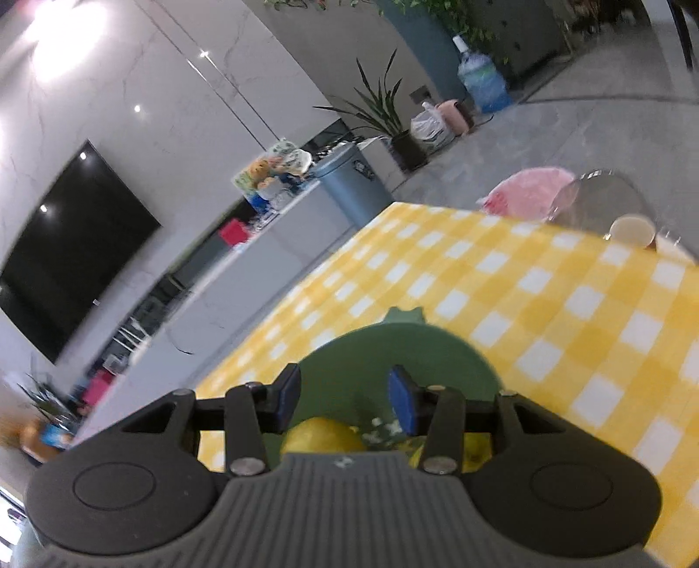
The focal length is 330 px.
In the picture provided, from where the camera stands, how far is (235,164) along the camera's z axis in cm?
162.2

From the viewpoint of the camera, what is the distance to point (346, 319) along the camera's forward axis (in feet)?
1.280

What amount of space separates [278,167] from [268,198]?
7.26 inches

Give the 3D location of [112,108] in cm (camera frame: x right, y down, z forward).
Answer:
(-126.2, -100.8, 121.9)

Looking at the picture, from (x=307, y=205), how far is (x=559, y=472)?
1.613m

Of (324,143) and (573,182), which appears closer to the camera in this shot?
(573,182)

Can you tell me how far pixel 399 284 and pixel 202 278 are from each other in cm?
161.2

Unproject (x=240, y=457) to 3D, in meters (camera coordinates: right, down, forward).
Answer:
(-0.021, 0.033, 0.059)

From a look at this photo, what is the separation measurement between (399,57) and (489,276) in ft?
6.906

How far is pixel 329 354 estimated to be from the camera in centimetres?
23.2

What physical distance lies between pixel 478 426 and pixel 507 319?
185mm

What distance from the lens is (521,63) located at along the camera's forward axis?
5.593 feet

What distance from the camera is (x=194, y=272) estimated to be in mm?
1737

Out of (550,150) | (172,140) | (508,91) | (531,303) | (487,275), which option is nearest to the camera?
(531,303)

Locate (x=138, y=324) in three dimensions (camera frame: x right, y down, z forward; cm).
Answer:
(-118.3, 17.6, 160.5)

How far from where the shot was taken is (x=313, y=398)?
0.237 meters

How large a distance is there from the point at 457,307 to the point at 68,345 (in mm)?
2196

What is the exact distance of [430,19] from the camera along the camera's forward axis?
5.383ft

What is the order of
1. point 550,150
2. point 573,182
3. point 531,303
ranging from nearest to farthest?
point 531,303, point 573,182, point 550,150

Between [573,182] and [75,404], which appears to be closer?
[573,182]

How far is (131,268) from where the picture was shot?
1548mm

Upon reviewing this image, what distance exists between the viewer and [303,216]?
1.587 metres

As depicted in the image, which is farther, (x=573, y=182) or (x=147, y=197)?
(x=147, y=197)
